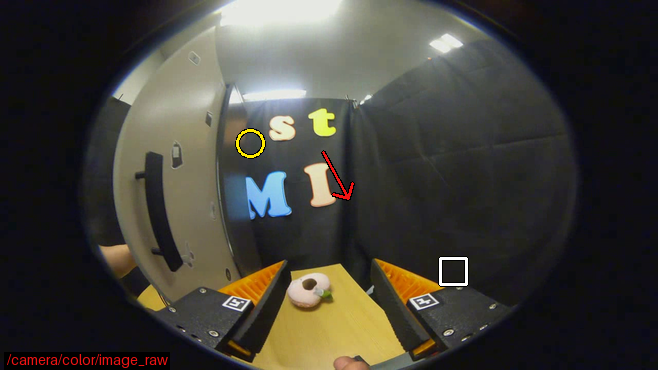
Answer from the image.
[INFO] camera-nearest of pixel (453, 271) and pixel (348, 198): Pixel (453, 271).
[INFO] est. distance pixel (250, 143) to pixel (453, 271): 142.6 centimetres.
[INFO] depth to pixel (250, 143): 100.8 centimetres.
